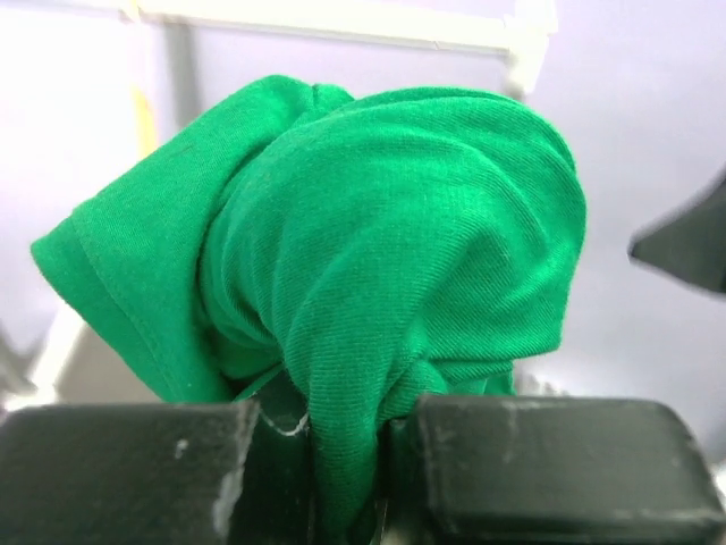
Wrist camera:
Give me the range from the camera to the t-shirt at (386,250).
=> I'd estimate 7.5 cm.
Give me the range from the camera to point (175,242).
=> I'd estimate 11.5 cm.
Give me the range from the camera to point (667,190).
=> I'd estimate 53.3 cm.
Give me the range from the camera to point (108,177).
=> I'd estimate 73.1 cm.
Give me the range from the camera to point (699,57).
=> I'd estimate 45.0 cm.
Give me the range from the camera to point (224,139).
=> I'd estimate 12.3 cm.
